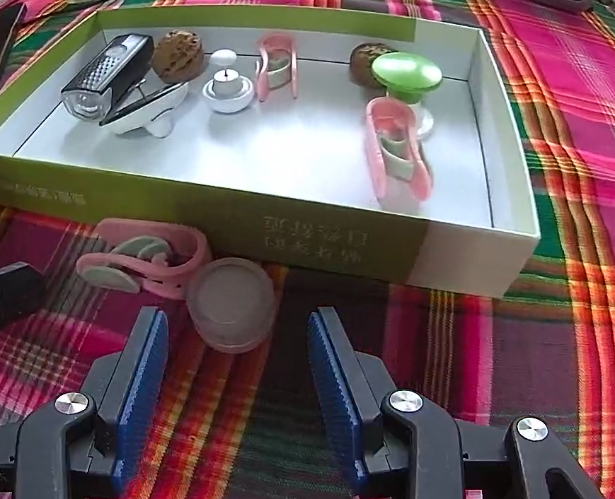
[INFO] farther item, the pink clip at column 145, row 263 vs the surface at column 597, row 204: The surface at column 597, row 204.
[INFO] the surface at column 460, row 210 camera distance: 17.2 cm.
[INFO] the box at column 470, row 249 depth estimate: 13.0 cm.
